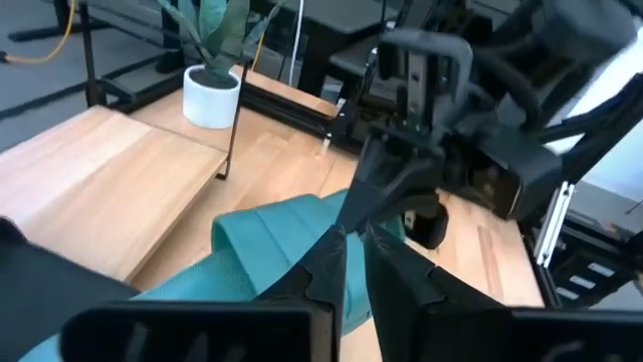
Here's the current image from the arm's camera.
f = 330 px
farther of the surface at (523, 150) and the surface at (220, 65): surface at (220, 65)
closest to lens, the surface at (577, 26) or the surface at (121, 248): surface at (577, 26)
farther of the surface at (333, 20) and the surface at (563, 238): surface at (333, 20)
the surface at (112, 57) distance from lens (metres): 2.46
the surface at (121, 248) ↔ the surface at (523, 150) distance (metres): 0.35
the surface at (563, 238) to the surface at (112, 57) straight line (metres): 2.98
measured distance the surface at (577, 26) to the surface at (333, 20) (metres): 0.82
